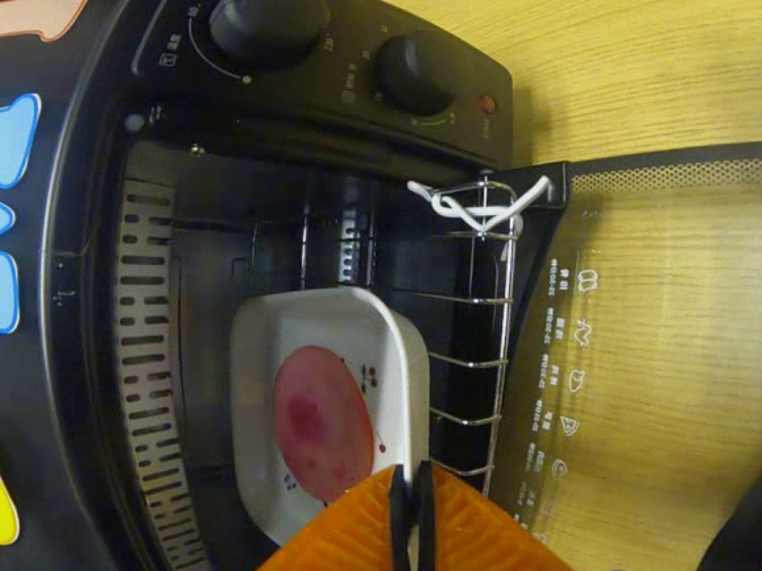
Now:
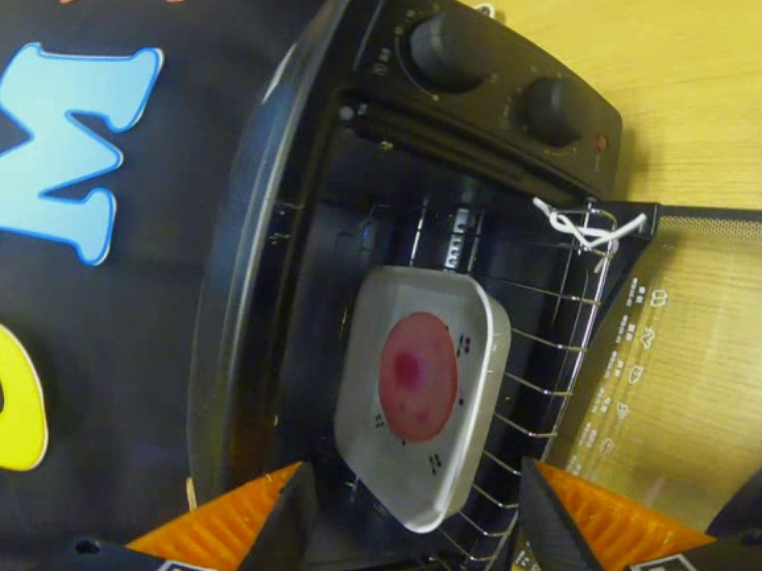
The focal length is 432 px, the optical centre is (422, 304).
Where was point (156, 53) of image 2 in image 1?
[33, 99]
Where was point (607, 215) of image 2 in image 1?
[503, 187]
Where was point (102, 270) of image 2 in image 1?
[17, 339]
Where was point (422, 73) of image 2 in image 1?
[225, 54]
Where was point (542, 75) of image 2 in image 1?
[394, 35]
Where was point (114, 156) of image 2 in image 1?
[6, 215]
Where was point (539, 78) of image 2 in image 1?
[390, 38]
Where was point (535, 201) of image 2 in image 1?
[411, 185]
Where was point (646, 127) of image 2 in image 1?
[542, 80]
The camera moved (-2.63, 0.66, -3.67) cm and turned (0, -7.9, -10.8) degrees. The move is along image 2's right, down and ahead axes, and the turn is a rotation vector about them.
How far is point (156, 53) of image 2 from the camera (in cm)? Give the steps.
In image 1: (33, 99)
Lens distortion: too large to triangulate
Depth by eye ≈ 44.5 cm
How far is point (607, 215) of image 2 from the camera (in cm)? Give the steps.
In image 1: (503, 187)
Lens distortion: too large to triangulate
Depth by eye ≈ 17.9 cm
